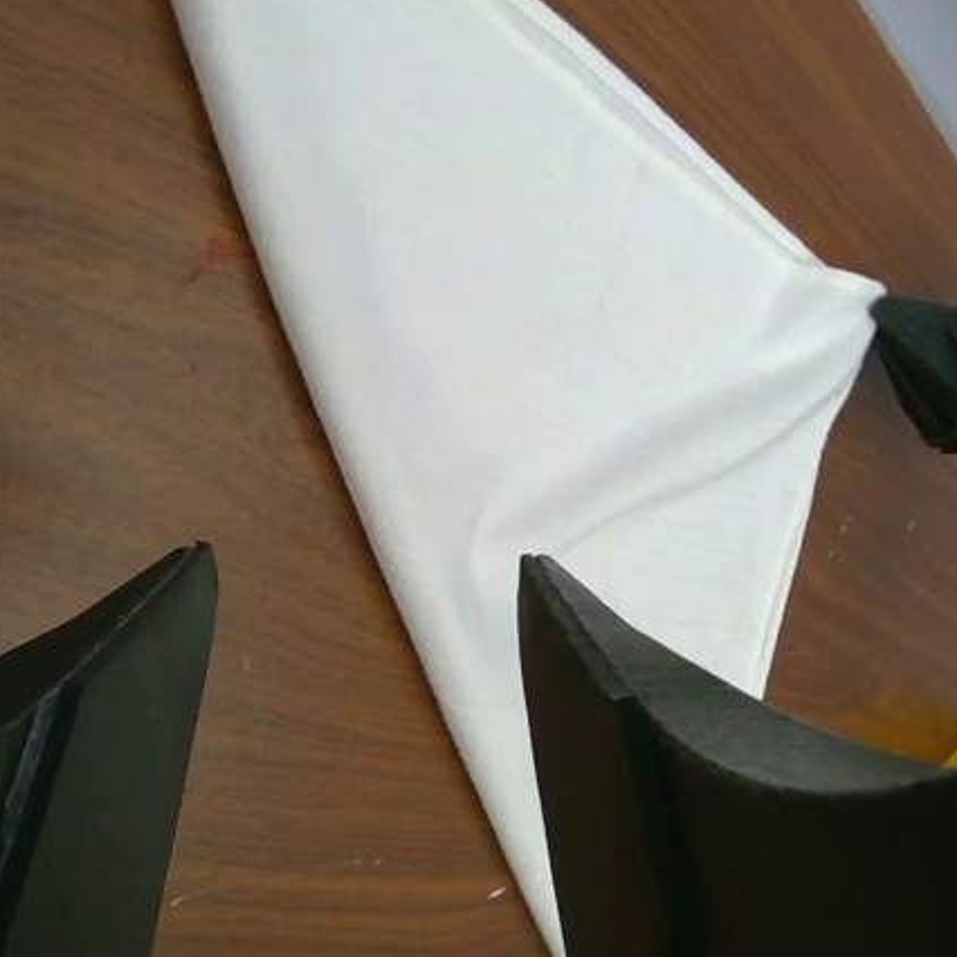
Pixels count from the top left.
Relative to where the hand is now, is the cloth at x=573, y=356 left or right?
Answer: Measured against the claw, the cloth at x=573, y=356 lies right.
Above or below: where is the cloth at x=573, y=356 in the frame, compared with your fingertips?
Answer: The cloth at x=573, y=356 appears above the fingertips in the frame.
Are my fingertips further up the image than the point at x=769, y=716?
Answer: Yes.
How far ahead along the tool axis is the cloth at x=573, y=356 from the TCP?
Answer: For the fingertips to be even with the cloth at x=573, y=356, the arm must advance 17.3 centimetres.
